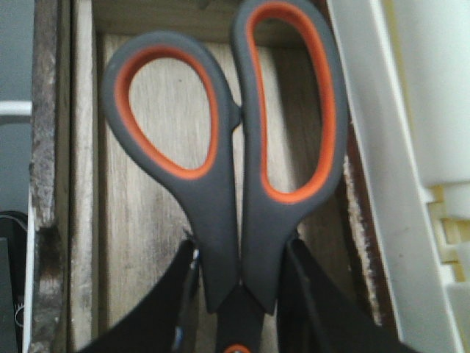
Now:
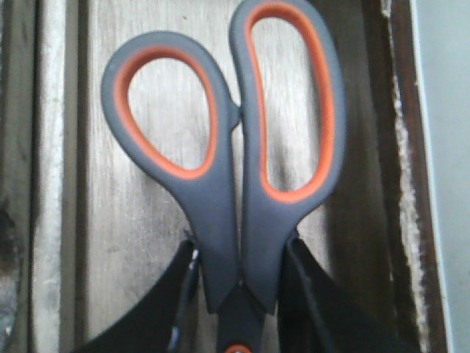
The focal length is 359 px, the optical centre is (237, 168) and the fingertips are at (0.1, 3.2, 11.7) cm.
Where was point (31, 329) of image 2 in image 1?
[69, 324]
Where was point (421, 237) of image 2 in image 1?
[366, 233]
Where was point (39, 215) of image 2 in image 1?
[75, 234]
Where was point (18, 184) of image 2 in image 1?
[63, 209]
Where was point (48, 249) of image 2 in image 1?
[82, 261]
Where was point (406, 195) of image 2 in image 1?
[352, 203]
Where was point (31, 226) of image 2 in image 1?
[69, 242]
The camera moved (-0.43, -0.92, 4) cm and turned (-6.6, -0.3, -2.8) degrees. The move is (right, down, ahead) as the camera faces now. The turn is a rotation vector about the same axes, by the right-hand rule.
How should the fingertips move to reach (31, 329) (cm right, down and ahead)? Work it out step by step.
Match in image 1: (69, 324)
Lens distortion: small
Without the rotation = (69, 324) rotated by (6.6, 0.3, 2.8) degrees = (72, 269)
Shift in y = 269 − 329 = -60 px
Pixels from centre = 269 − 168 = 101 px
Depth = (focal length × move down − pixels from centre × move ahead) ÷ shift = (359 × (-0.92) − 101 × 4) ÷ (-60) = (-330.28 − 404) ÷ (-60) = -734.28 ÷ (-60) = 12.2 cm
Right of the camera = (x − centre x) × depth ÷ focal length = (31 − 237) × 12.2 ÷ 359 = -7.0 cm
Down from the camera = (y − centre y) × depth ÷ focal length = (329 − 168) × 12.2 ÷ 359 = 5.5 cm
Offset = (right, down, depth) − fingertips = (-7.0, 5.5, 12.2) − (0.1, 3.2, 11.7) = (-7.1, 2.3, 0.5) cm
Between the fingers? no
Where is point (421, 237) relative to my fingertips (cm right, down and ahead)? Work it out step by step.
Match in image 1: (366, 233)
Lens distortion: small
Without the rotation = (366, 233) rotated by (6.6, 0.3, 2.8) degrees = (364, 197)
Shift in x = 364 − 421 = -57 px
Pixels from centre = 364 − 237 = 127 px
Depth = (focal length × move right − pixels from centre × move ahead) ÷ shift = (359 × (-0.43) − 127 × 4) ÷ (-57) = (-154.37 − 508) ÷ (-57) = -662.37 ÷ (-57) = 11.6 cm
Right of the camera = (x − centre x) × depth ÷ focal length = (421 − 237) × 11.6 ÷ 359 = 5.9 cm
Down from the camera = (y − centre y) × depth ÷ focal length = (237 − 168) × 11.6 ÷ 359 = 2.2 cm
Offset = (right, down, depth) − fingertips = (5.9, 2.2, 11.6) − (0.1, 3.2, 11.7) = (5.8, -1.0, -0.1) cm
Between the fingers? no
